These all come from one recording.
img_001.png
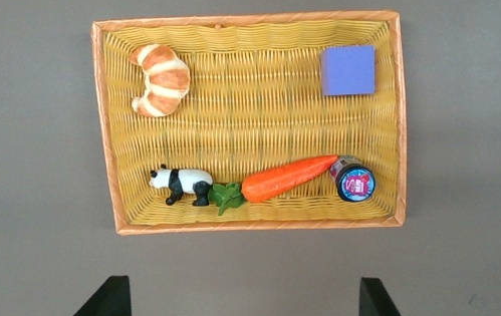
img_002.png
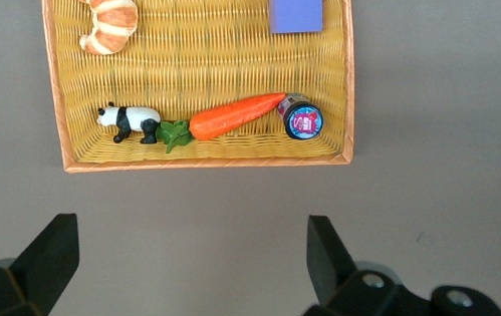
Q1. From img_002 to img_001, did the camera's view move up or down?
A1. up

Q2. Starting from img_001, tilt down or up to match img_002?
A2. down

